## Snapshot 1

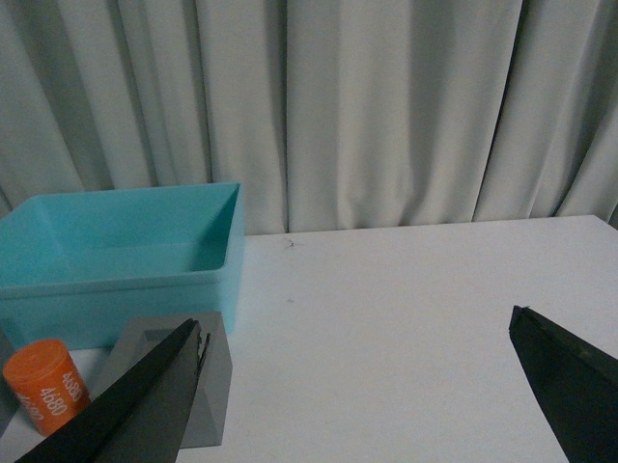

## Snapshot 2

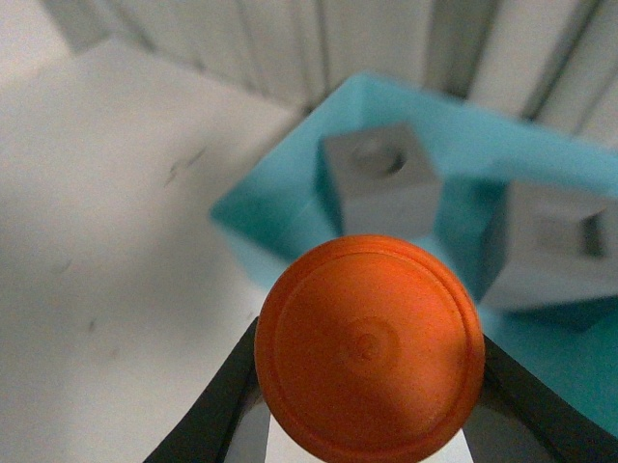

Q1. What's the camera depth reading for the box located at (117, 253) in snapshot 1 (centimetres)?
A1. 61.2

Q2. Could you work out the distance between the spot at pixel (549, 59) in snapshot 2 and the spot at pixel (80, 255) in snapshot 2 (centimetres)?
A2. 48.7

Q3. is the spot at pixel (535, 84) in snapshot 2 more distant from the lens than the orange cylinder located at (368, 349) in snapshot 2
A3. yes

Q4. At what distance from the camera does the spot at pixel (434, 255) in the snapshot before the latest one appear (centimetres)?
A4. 58.9

